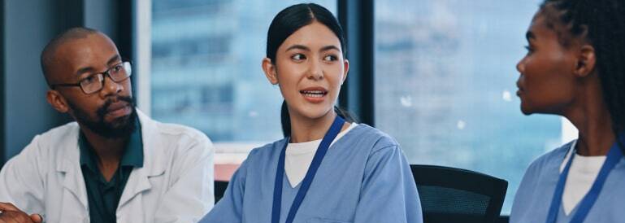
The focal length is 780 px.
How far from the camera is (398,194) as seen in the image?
1.65 m

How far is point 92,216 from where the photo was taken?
2.31 meters

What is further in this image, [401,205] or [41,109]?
[41,109]

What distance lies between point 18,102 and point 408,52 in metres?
1.70

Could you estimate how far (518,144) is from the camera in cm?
271

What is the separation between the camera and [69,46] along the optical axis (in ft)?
7.71

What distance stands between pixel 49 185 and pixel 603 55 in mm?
1739

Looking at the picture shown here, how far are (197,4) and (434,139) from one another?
53.1 inches

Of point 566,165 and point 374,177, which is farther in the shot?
point 374,177

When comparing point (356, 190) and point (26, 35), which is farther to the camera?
point (26, 35)

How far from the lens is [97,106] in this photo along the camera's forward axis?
234 centimetres

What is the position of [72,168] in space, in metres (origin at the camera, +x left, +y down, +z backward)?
(0.73, 0.17, -2.35)

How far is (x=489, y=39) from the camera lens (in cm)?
278

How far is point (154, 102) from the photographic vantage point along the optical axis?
3773mm

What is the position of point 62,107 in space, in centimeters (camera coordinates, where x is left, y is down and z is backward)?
(79, -1, -245)

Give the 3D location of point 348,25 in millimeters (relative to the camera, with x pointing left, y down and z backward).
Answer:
(-139, -334, -3028)

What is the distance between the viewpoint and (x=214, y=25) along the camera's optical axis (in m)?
3.52

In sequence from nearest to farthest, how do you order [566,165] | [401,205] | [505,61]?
[566,165] < [401,205] < [505,61]

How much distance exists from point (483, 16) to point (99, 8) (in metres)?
1.82

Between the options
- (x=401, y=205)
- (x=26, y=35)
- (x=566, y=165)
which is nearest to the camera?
(x=566, y=165)

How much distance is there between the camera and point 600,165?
1.30m

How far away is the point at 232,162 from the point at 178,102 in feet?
1.67

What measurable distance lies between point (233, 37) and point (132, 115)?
1.12 m
